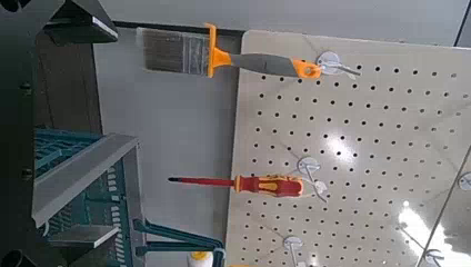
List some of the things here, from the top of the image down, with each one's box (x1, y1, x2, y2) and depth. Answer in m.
1. orange gray paintbrush: [137, 23, 322, 78], 0.293 m
2. white pegboard: [227, 31, 471, 267], 0.409 m
3. metal pegboard hook: [317, 51, 361, 80], 0.369 m
4. metal pegboard hook: [297, 157, 327, 204], 0.428 m
5. orange gray paintbrush: [169, 176, 303, 197], 0.347 m
6. metal pegboard hook: [283, 236, 303, 267], 0.489 m

